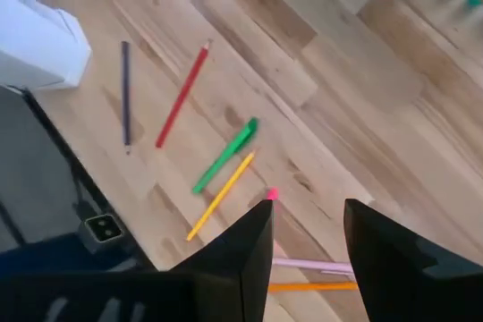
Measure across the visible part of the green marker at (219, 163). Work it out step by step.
Real size ≈ 13.5 cm
Edges: (194, 193), (257, 121)
Apparent size = √((257 - 194)² + (193 - 121)²) = 96 px
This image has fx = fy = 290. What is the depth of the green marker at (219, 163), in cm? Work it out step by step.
Depth = focal length · real size / apparent size = 290 · 13.5 / 96 = 40.8 cm
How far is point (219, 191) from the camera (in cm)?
40.4
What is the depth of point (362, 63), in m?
0.343
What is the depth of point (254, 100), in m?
0.384
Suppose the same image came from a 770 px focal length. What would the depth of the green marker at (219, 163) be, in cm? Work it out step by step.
Depth = focal length · real size / apparent size = 770 · 13.5 / 96 = 108.3 cm
